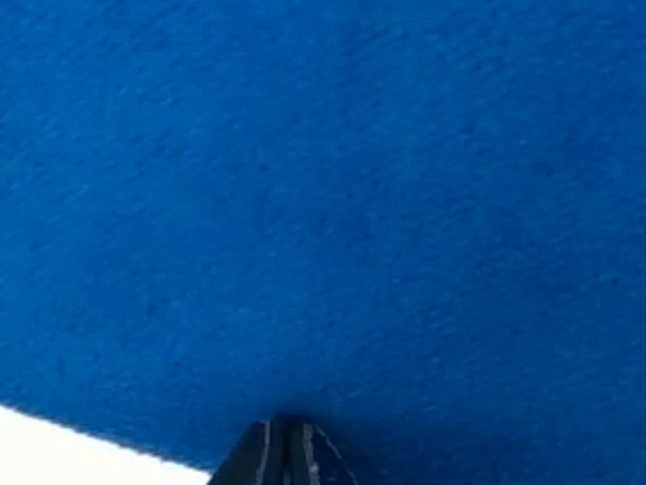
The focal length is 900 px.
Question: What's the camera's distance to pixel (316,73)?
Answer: Looks like 0.140 metres.

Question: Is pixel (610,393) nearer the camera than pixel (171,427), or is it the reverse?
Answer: I'd say pixel (610,393).

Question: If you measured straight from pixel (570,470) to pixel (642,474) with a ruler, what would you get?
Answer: The distance is about 0.011 metres.

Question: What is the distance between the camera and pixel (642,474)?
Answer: I'd say 0.141 metres.

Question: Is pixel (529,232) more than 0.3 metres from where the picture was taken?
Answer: no

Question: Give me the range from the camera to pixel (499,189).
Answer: Somewhere near 0.136 metres.

